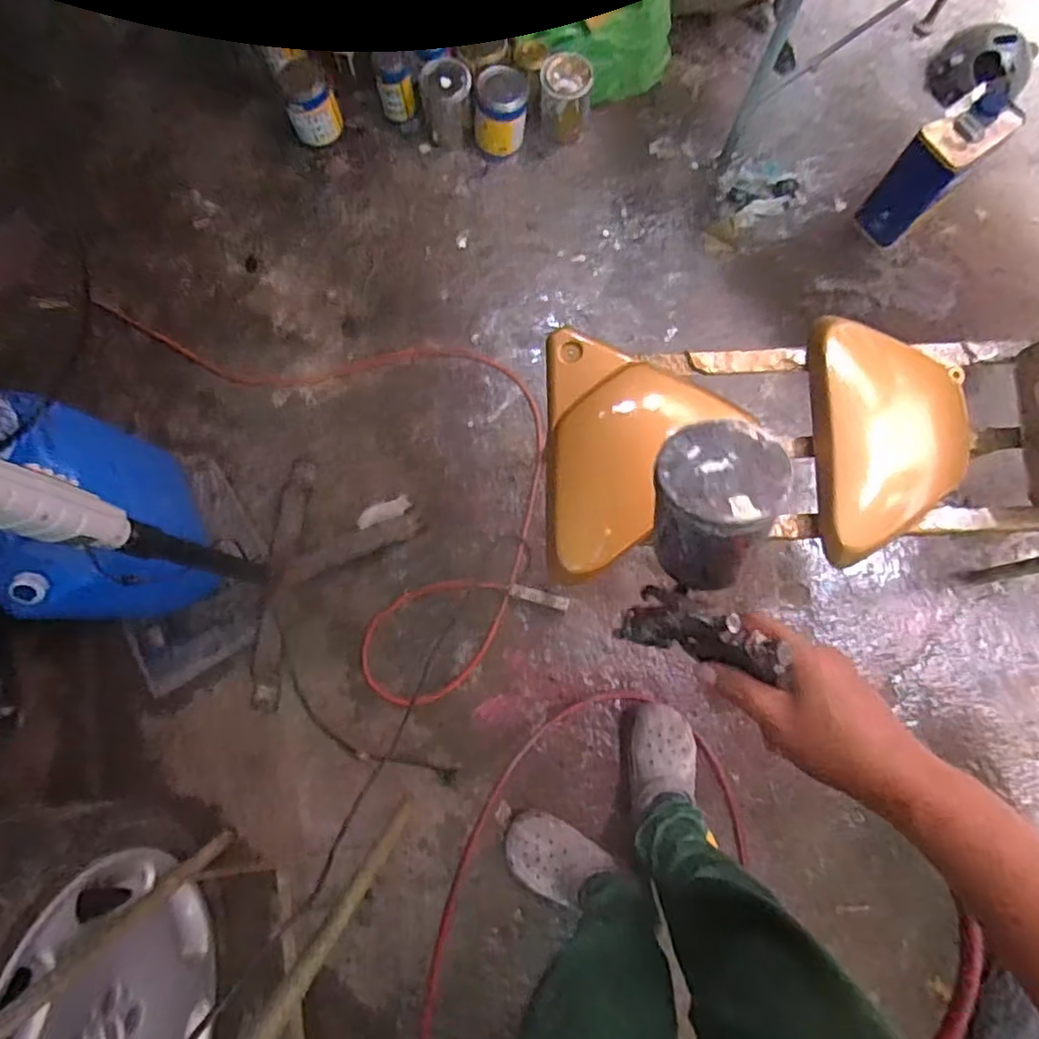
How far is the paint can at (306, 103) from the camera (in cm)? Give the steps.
Endpoints: (297, 59), (326, 148)
Physical size ≈ 20.2 cm
Size in pixels = sqrt((326 - 297)^2 + (148 - 59)^2) = 94 px
Focal length ≈ 640 px
Distance from the camera = focal length * physical size / size in pixels = 640 * 20.2 / 94 = 137.5 cm
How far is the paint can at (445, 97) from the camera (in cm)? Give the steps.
Endpoints: (447, 56), (447, 149)
Physical size ≈ 19.6 cm
Size in pixels = 149 - 56 = 93 px
Distance from the camera = focal length * physical size / size in pixels = 640 * 19.6 / 93 = 134.9 cm
